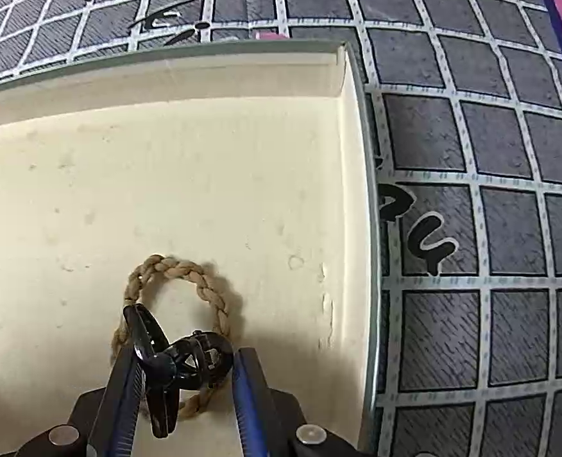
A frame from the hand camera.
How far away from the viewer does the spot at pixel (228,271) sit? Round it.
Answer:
15 cm
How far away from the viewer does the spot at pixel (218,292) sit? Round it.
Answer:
14 cm
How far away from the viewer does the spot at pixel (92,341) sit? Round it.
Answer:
14 cm
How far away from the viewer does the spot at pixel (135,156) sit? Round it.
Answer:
16 cm
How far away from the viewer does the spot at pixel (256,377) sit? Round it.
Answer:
10 cm
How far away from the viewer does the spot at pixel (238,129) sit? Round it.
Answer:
16 cm
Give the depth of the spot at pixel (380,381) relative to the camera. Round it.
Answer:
14 cm
